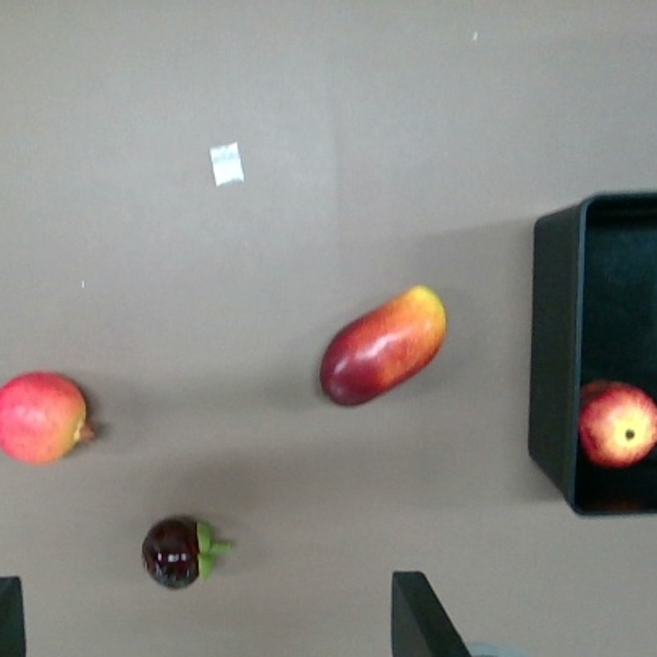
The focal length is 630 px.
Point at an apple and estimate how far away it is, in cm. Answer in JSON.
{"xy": [620, 417], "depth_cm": 50.4}
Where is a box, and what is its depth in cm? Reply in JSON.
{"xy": [635, 272], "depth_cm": 54.1}
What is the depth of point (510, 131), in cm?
52.3
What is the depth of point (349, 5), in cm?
50.9
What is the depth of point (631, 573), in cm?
58.7
